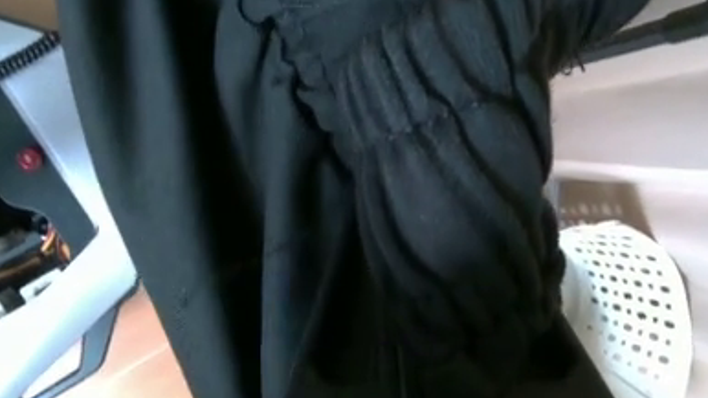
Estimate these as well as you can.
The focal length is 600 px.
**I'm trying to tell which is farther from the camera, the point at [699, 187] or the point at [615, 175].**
point at [615, 175]

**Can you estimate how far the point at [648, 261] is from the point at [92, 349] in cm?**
97.6

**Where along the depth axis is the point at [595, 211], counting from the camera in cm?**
119.4

